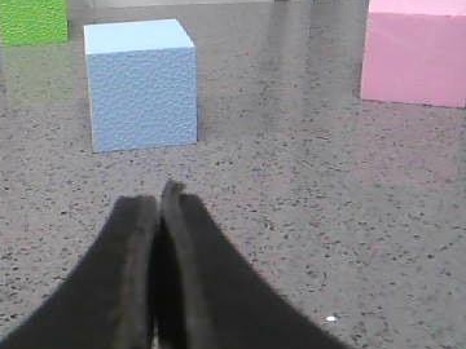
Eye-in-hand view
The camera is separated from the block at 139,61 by fourteen inches.
